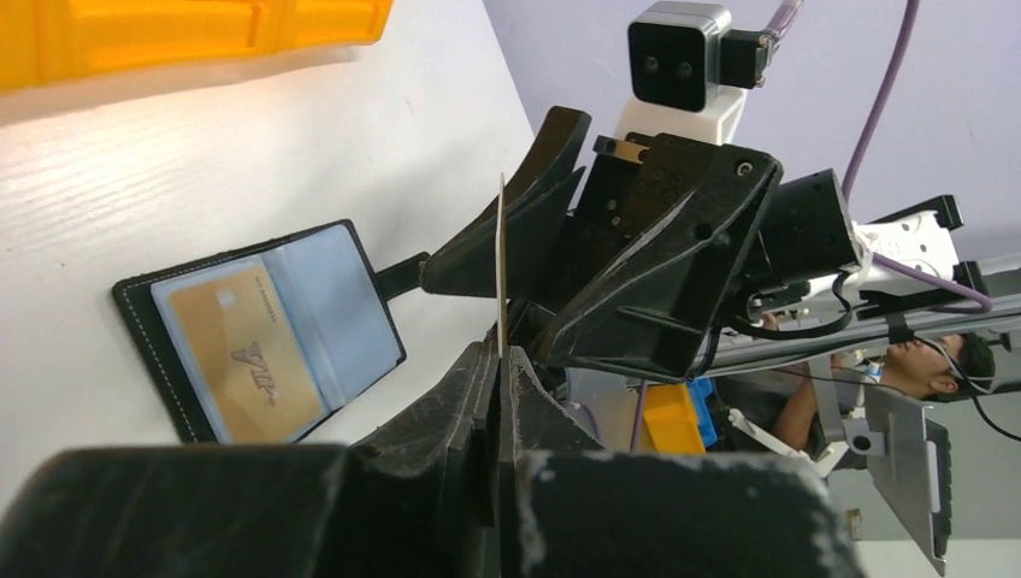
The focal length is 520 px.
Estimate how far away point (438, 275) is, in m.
0.21
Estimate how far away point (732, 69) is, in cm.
23.6
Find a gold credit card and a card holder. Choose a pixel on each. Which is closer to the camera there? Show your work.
Gold credit card: at (228, 310), depth ≈ 24.8 cm
Card holder: at (310, 273), depth ≈ 30.1 cm
Compare the depths: 24.8 < 30.1
Closer: gold credit card
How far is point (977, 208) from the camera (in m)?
0.68
